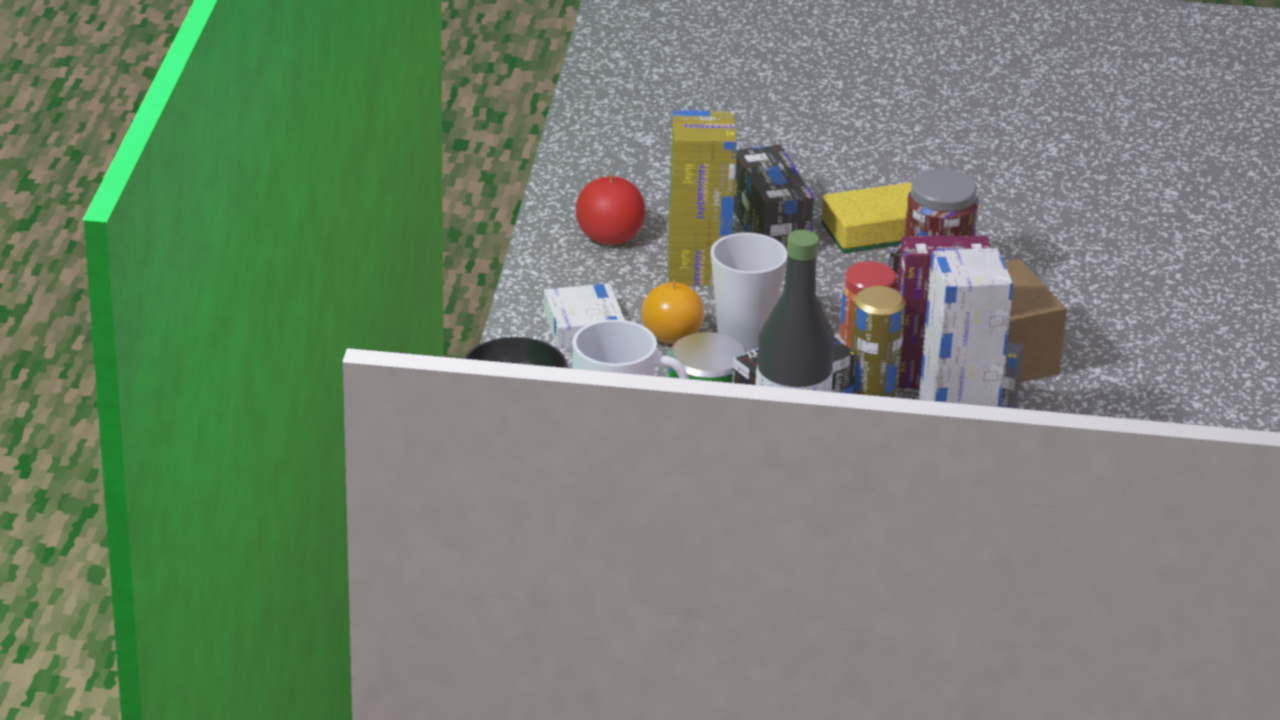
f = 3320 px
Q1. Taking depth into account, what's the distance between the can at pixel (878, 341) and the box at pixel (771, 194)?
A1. 1 ft

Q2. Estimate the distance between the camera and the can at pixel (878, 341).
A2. 11 ft

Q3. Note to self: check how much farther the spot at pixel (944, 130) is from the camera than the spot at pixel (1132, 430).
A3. 4 ft

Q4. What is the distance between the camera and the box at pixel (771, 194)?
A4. 12 ft

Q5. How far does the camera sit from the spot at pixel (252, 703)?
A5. 12 ft

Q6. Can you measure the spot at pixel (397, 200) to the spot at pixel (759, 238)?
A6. 3 ft

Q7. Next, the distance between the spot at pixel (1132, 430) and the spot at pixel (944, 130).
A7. 4 ft

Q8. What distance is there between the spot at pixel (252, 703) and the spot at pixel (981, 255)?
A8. 3 ft

